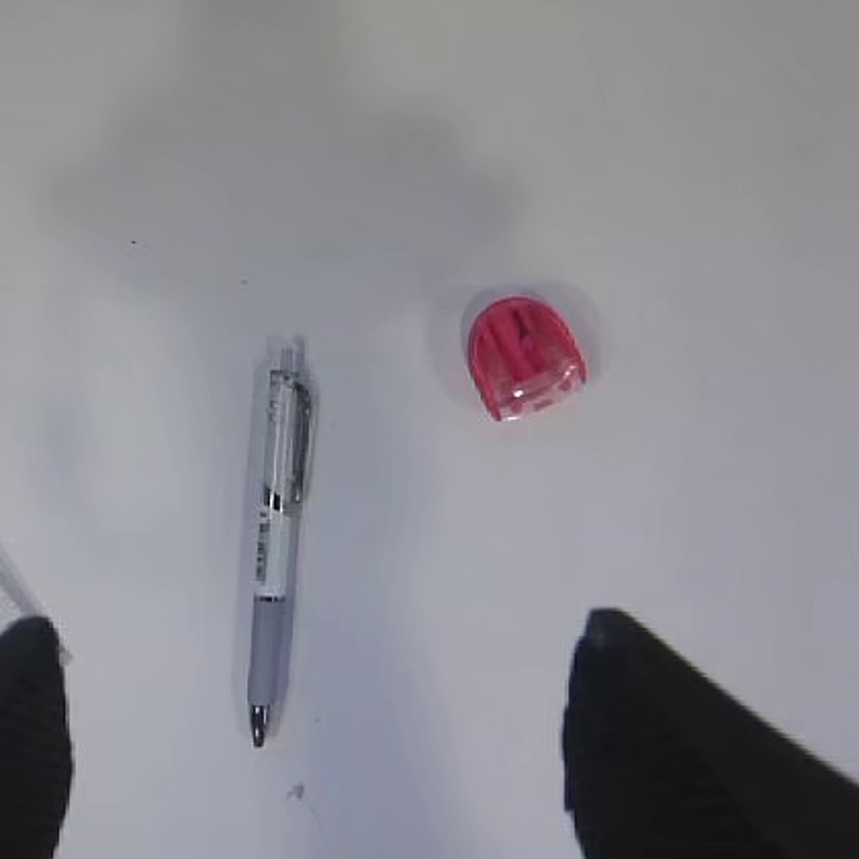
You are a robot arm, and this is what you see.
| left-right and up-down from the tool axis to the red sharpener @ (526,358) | Right: 8.0cm; down: 4.9cm. |
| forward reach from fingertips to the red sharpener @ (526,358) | 22.9cm. |
